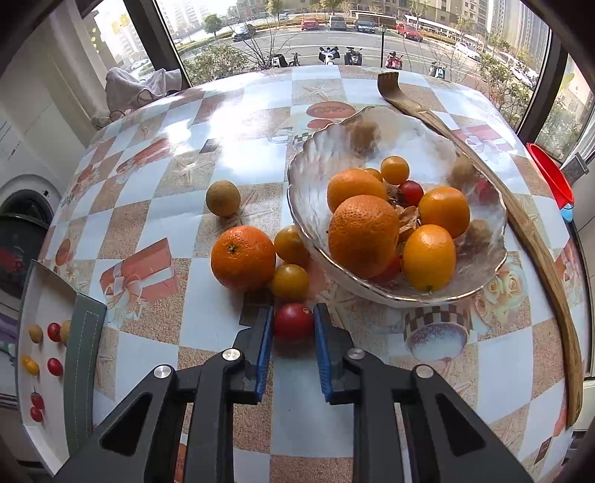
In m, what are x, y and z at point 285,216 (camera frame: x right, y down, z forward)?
(-0.005, -0.027, 0.160)

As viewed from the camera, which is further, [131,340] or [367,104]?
[367,104]

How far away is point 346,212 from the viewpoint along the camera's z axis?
0.089m

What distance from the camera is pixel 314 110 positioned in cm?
21.2

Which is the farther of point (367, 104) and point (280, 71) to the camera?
point (280, 71)

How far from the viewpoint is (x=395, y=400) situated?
6.1cm

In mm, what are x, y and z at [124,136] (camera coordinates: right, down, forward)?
(-293, -206, 280)

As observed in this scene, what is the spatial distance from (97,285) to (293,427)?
21.0 centimetres

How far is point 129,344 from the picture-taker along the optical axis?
13.4cm

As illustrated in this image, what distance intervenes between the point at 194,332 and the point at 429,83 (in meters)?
0.413

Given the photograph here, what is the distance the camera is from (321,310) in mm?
109

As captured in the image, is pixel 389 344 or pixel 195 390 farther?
pixel 389 344

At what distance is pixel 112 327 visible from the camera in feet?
0.465

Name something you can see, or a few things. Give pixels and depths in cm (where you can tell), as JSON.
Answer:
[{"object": "longan", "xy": [223, 198], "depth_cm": 15.0}, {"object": "glass bowl", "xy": [480, 256]}, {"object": "long wooden back scratcher", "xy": [539, 253]}, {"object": "red cherry tomato", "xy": [293, 321], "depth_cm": 10.9}, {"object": "red container", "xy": [550, 175]}]

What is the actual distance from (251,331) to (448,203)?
0.417 ft

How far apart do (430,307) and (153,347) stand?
0.188 m

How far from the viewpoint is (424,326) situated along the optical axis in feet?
0.379

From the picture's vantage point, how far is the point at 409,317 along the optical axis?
120 mm
